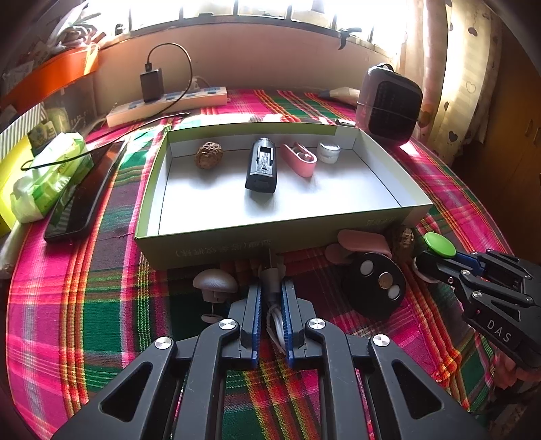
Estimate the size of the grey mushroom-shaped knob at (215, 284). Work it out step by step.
Real span ≈ 2.0 cm
Opposite edges: (204, 270), (226, 299)
Apparent span = √((226 − 204)² + (299 − 270)²) = 36 px
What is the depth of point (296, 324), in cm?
7.9
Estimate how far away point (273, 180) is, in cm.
17.4
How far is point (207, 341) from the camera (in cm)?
6.7
